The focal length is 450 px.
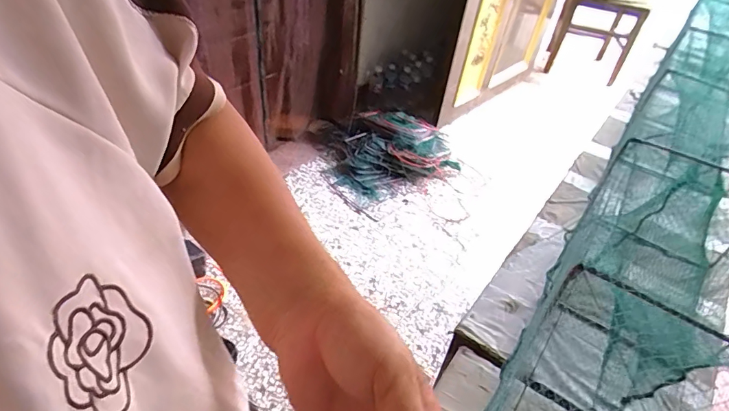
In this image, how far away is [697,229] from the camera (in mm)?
730

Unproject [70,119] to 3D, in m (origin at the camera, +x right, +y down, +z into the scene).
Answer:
(-0.122, -0.036, 0.185)

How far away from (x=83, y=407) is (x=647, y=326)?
61.4 centimetres

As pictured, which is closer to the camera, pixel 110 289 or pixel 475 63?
pixel 110 289

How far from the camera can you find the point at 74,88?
0.183 meters

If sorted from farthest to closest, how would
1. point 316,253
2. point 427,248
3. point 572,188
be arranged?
1. point 427,248
2. point 572,188
3. point 316,253

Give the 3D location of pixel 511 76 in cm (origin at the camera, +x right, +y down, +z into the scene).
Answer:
(80.1, -70.0, 243.0)

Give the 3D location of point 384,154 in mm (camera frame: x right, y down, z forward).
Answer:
(80, -207, 1833)

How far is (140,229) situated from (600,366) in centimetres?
57.1

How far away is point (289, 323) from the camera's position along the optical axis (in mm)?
237

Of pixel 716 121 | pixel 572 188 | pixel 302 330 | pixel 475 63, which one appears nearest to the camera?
pixel 302 330

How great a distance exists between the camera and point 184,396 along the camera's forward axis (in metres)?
0.198

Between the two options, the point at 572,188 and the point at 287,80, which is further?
the point at 287,80

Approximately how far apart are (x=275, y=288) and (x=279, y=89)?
148.6 centimetres

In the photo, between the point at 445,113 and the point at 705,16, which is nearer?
the point at 705,16

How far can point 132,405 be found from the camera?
173 millimetres

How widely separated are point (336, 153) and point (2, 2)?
1702 millimetres

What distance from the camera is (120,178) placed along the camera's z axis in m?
0.206

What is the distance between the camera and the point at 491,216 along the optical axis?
1870 mm

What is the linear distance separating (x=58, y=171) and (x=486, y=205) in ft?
5.942

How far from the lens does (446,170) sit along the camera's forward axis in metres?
1.857

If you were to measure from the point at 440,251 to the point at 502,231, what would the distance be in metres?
0.391

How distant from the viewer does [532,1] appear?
2375 mm
